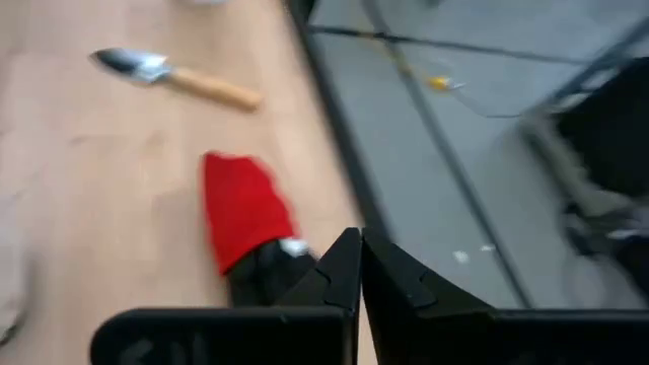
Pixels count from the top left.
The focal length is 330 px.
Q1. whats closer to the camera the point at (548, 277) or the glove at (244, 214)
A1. The glove at (244, 214)

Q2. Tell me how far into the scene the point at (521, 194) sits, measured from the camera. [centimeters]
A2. ~182.8 centimeters

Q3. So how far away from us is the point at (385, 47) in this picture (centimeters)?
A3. ~212.6 centimeters

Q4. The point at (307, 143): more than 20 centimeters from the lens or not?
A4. Yes

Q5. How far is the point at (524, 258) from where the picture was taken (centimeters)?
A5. ~158.7 centimeters

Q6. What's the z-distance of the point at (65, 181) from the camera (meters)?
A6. ~0.268 meters

